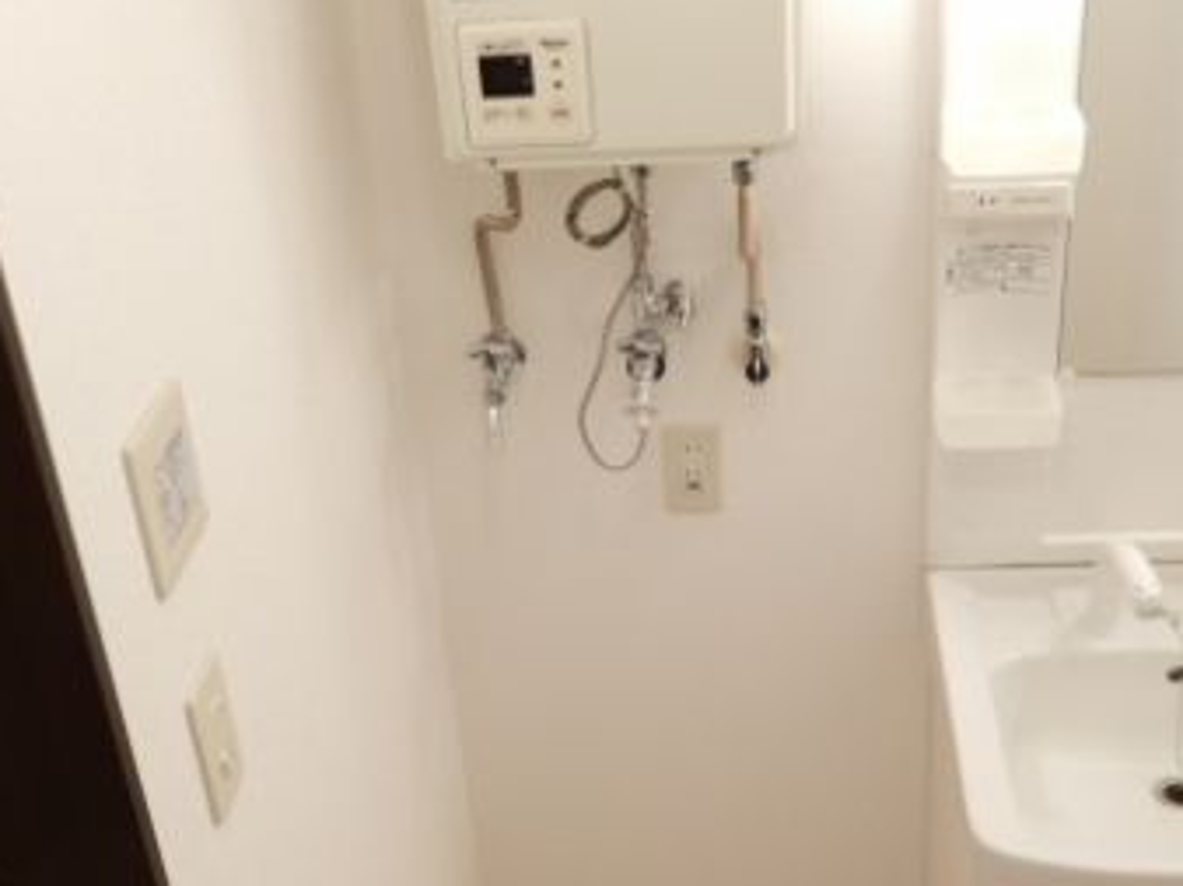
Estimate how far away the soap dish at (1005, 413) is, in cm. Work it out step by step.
Edges: (932, 417), (1064, 412)
True size: about 15.6 cm
Size in pixels = sqrt((1064 - 932)^2 + (417 - 412)^2) = 132 px
Focal length: about 1550 px
Distance from the camera = focal length * true size / size in pixels = 1550 * 15.6 / 132 = 183.2 cm
